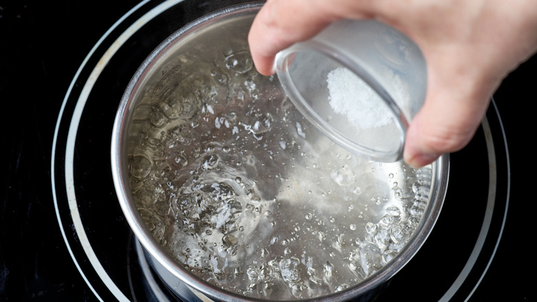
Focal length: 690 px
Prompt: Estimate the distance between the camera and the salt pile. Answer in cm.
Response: 25.6 centimetres

